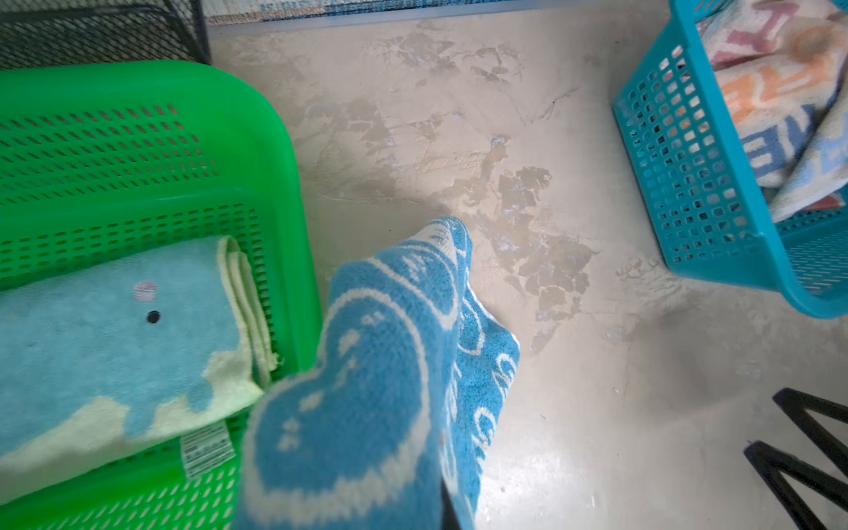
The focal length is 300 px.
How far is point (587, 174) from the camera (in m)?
0.315
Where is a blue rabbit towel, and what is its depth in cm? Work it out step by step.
Location: (137, 341)
Edges: (90, 268), (143, 449)
Apparent span = √((143 − 90)² + (449 − 268)²) = 189 px
Physical span ≈ 12.4 cm
Depth = focal length × physical span ÷ apparent span = 300 × 12.4 ÷ 189 = 19.7 cm
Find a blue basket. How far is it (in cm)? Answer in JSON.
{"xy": [722, 244], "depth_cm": 24.2}
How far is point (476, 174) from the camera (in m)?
0.296
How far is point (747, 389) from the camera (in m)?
0.301
